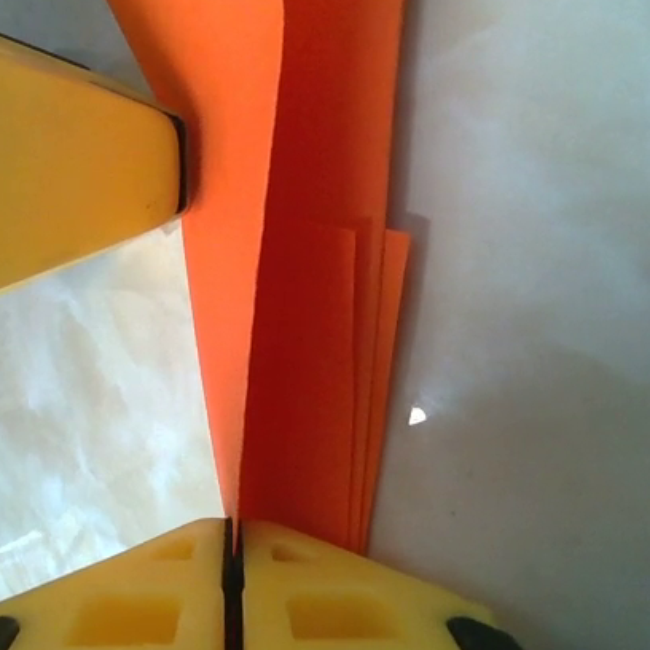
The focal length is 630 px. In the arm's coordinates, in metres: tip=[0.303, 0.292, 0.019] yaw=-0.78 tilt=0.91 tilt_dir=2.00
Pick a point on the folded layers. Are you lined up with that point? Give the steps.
Folded layers: pixel (321, 244)
Spot straight below the gripper: (276, 533)
Gap right in the picture ≈ 0.014 m
Gap up in the picture ≈ 0.047 m
Picture right, in the arm's axes = (cos(yaw), sin(yaw)) = (cos(-0.78), sin(-0.78)) = (0.711, -0.703)
Picture up, in the arm's axes = (-sin(yaw), cos(yaw)) = (0.703, 0.711)
Move = gap right × picture right + gap up × picture up = 0.014 × (0.711, -0.703) + 0.047 × (0.703, 0.711) = (0.043, 0.024) m
New position = tip + move = (0.303, 0.292) + (0.043, 0.024) = (0.346, 0.316) m
Distance to move = √(0.043² + 0.024²) = 0.049 m
Lined up (within 0.02 m)? 0.049 ≥ 0.02, so no
